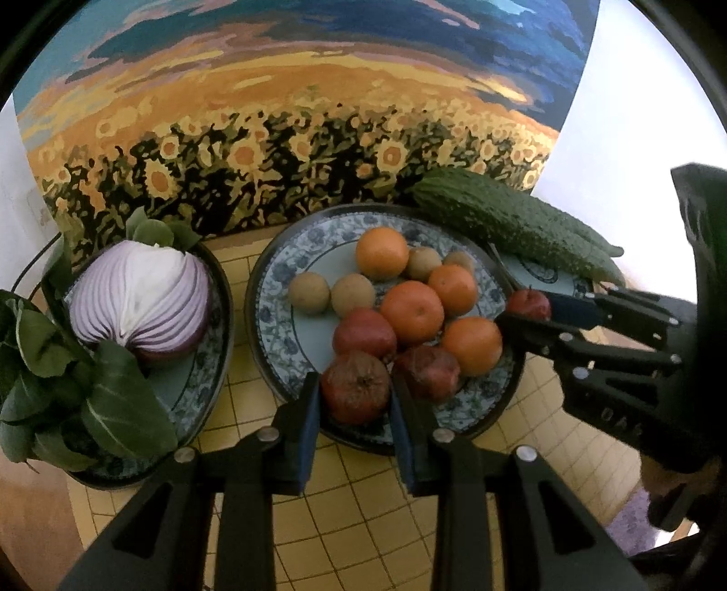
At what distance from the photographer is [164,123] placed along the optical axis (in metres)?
0.110

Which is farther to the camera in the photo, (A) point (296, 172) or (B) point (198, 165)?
(A) point (296, 172)

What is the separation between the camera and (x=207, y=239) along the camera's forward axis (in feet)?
0.638

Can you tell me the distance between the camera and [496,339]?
134 millimetres

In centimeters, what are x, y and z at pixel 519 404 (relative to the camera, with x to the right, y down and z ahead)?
(10.9, 6.1, 15.0)

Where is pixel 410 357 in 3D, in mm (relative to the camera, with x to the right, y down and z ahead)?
(28, 22, 126)

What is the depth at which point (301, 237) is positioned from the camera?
7.03 inches

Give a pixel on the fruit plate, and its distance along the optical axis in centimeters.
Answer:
(273, 291), 15.8 centimeters

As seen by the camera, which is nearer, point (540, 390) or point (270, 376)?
point (270, 376)

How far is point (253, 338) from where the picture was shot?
0.134 meters

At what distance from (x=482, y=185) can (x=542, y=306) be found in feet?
0.373

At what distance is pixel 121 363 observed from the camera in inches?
3.42

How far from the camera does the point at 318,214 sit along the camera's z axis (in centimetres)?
18.9

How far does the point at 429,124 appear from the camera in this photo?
0.175 meters

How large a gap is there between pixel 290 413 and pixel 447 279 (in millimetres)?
112

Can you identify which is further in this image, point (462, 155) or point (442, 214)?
point (462, 155)

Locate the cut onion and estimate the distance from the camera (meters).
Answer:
(141,305), 0.102 meters

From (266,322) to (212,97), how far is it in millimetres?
140

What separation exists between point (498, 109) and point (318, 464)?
0.294 meters
